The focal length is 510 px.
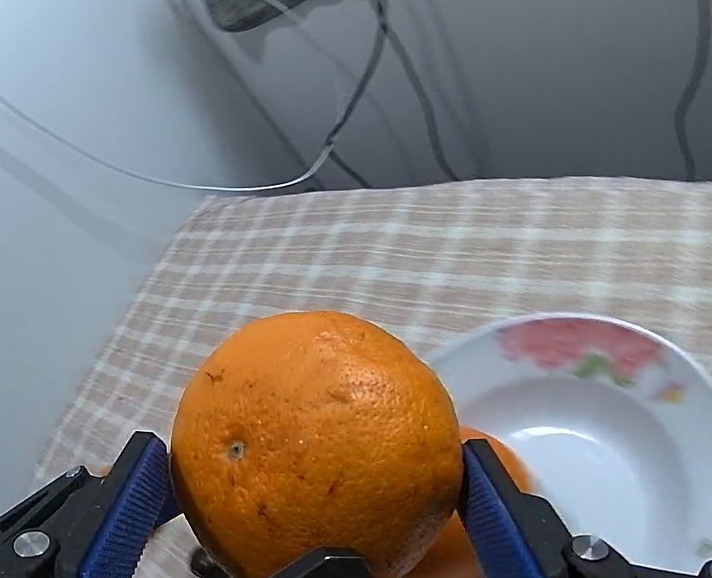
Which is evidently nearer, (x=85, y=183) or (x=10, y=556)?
(x=10, y=556)

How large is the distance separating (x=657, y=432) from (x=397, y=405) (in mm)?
140

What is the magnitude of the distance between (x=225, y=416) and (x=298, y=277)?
0.266 m

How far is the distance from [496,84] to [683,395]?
1.151 ft

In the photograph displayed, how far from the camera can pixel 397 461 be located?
0.094m

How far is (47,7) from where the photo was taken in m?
0.367

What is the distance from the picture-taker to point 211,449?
0.099m

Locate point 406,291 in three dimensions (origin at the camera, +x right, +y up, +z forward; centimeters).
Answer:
(3.1, -0.2, 30.8)

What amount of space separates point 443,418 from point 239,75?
551 mm

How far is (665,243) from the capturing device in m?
0.239

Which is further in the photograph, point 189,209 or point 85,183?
point 189,209

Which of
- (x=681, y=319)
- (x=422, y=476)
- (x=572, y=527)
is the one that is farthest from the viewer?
(x=681, y=319)

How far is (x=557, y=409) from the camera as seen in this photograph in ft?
0.680

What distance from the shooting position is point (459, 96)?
1.528 ft

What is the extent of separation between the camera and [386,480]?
9.2 cm

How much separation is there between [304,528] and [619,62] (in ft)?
1.382

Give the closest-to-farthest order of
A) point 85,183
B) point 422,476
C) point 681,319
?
point 422,476
point 681,319
point 85,183

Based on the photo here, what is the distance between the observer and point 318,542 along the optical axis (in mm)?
90

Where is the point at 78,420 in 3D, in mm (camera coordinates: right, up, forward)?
(-239, -114, 384)

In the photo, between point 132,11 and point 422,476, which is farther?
point 132,11

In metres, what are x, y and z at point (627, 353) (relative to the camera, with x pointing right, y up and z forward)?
(0.114, -0.025, 0.190)

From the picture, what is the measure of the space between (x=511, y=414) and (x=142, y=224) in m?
0.411

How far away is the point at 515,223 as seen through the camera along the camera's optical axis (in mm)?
299
